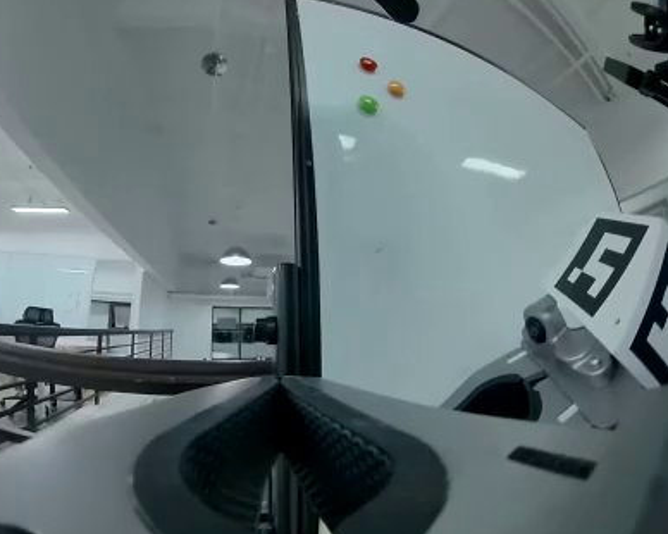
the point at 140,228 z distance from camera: 2.91 m.
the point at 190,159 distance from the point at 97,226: 1.39 m.
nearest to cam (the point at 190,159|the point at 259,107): The point at 259,107.
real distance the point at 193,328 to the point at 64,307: 2.35 m.
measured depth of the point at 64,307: 2.88 m.
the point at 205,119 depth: 2.18 m.
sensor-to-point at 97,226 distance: 2.18 m.
